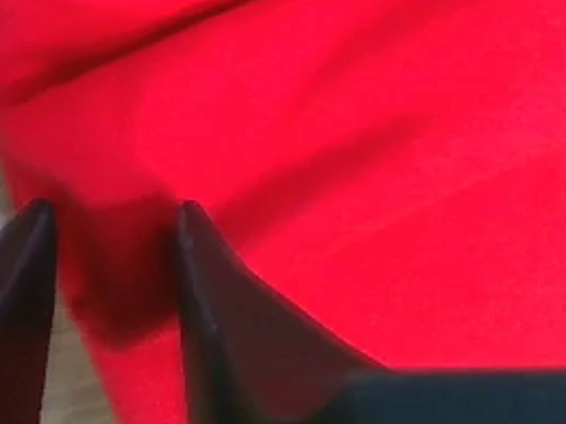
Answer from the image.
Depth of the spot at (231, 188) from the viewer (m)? Approx. 0.18 meters.
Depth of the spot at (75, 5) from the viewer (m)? Approx. 0.15 meters.
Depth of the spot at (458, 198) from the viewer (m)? Approx. 0.22 meters.
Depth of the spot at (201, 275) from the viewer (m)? Approx. 0.11 meters.
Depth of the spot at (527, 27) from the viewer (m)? Approx. 0.20 meters.
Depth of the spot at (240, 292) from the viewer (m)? Approx. 0.10 meters.
